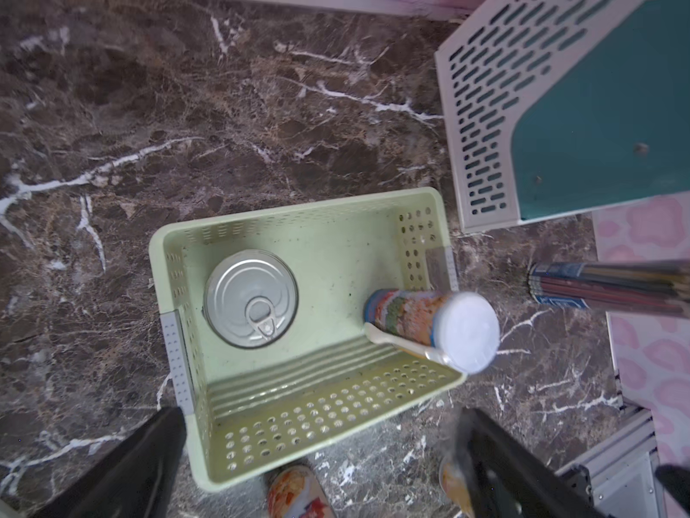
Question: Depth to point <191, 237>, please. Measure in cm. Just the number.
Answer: 26.5

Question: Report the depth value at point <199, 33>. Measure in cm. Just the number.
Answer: 31.2

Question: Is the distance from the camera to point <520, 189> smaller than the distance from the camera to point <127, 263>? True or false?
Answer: False

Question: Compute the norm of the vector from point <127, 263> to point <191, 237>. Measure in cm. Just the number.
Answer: 7.9

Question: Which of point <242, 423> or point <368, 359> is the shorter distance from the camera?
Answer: point <242, 423>

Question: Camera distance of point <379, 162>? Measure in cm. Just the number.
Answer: 39.9

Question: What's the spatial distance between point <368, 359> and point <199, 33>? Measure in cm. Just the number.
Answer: 41.5

